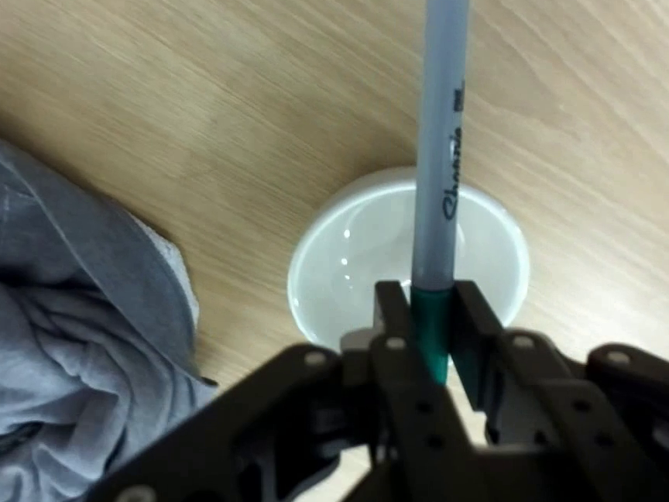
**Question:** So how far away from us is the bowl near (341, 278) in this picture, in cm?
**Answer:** It's about 35.5 cm away.

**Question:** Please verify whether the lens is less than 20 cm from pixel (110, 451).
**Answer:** No

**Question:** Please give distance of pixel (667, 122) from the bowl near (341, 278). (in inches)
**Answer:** Somewhere around 8.4 in.

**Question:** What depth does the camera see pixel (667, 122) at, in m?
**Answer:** Around 0.341 m.

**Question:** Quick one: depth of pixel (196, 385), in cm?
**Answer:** Around 36.9 cm.

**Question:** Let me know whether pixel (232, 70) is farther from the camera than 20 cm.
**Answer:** Yes

